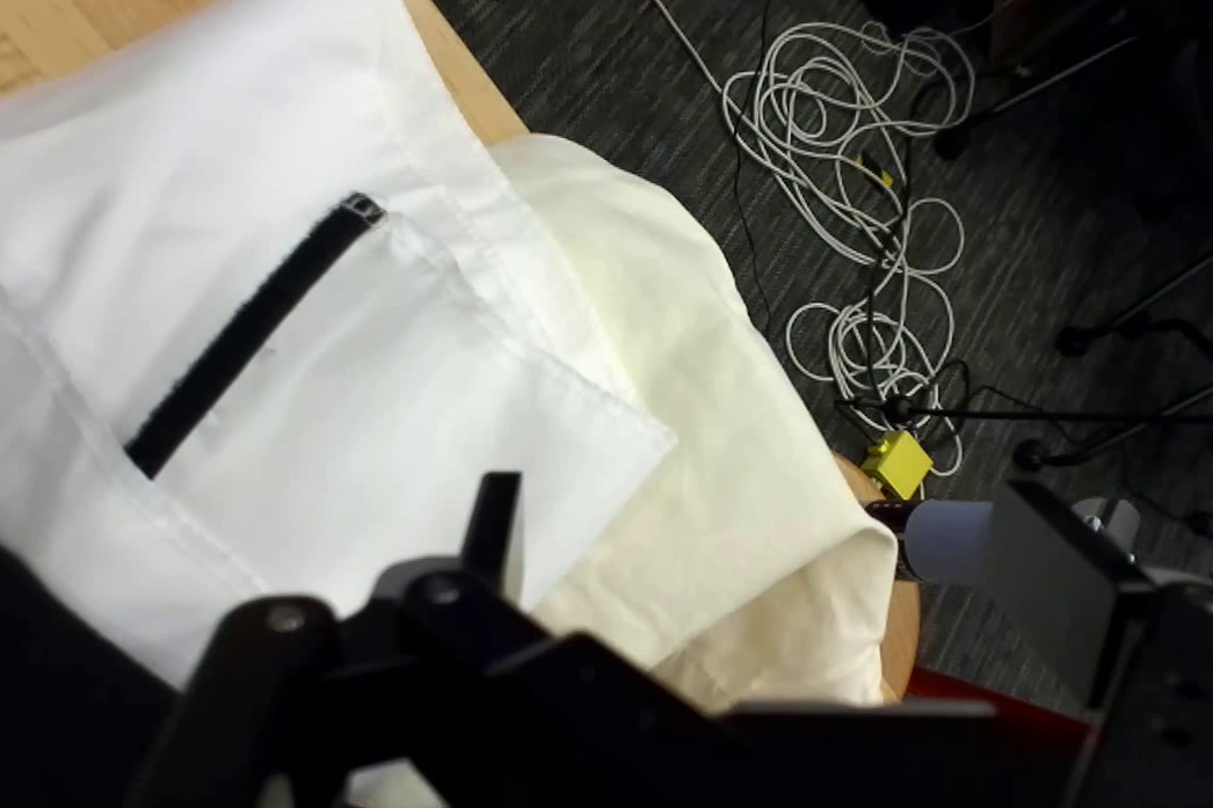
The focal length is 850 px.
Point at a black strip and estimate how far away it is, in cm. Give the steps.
Pixel: (354, 216)
Opposite edges: (134, 463), (367, 198)
Apparent size = sqrt((367 - 134)**2 + (463 - 198)**2) = 353 px
Actual size ~ 9.3 cm
Distance = focal length * actual size / apparent size = 850 * 9.3 / 353 = 22.4 cm
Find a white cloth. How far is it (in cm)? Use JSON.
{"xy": [86, 212], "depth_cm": 25.6}
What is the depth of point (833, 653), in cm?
32.3
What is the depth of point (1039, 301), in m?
1.837
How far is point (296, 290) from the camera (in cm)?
22.5
